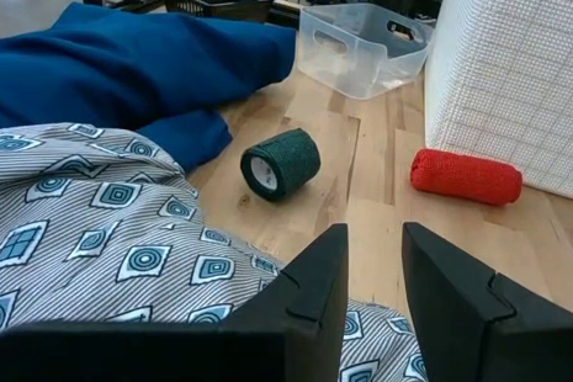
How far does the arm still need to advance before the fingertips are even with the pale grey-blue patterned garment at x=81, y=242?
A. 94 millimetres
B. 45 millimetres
B.
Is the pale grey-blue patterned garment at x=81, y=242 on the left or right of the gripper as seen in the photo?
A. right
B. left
B.
